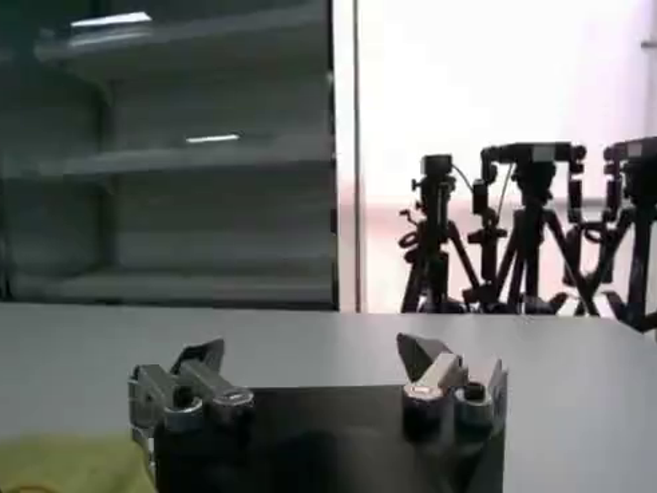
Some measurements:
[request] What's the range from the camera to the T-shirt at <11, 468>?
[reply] 0.31m.
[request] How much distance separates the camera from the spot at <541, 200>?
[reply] 1.21m.
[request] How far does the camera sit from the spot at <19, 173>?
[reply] 1.23m.
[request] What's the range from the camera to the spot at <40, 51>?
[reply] 1.27m.
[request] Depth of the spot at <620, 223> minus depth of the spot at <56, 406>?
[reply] 0.84m.
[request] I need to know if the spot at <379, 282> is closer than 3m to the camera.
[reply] Yes.
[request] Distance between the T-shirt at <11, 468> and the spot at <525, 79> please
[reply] 1.68m.
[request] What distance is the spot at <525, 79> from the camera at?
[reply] 1.54m.
